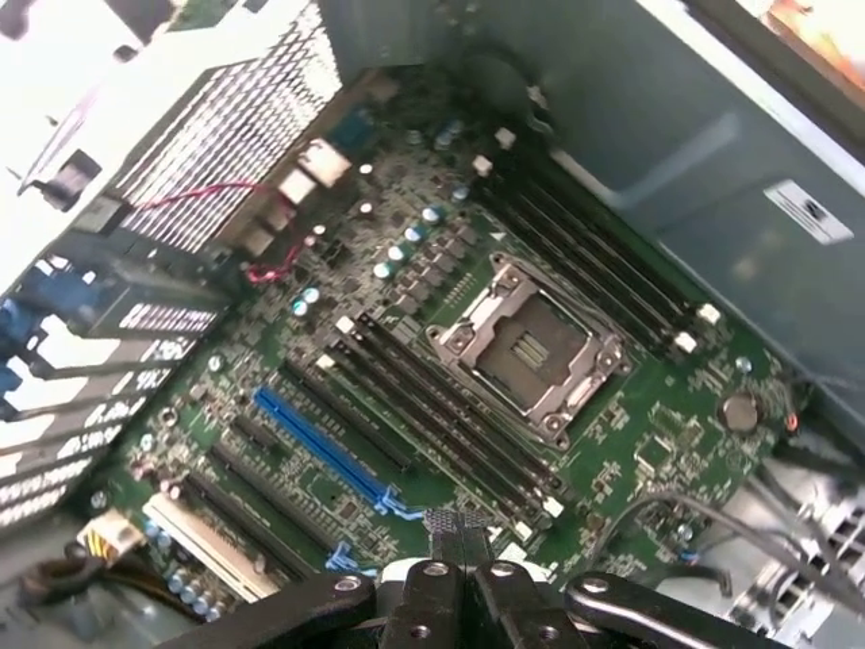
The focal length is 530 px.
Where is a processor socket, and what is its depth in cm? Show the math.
Position in the image: (538, 350)
Edges: (473, 302), (592, 394)
Size in pixels = √((592 − 473)² + (394 − 302)²) = 150 px
Physical size ≈ 8.4 cm
Depth = focal length × physical size / size in pixels = 530 × 8.4 / 150 = 29.7 cm
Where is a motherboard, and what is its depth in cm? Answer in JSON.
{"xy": [473, 344], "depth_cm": 29.4}
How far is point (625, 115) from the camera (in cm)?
22.9
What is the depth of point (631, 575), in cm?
29.5
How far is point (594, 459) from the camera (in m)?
0.302
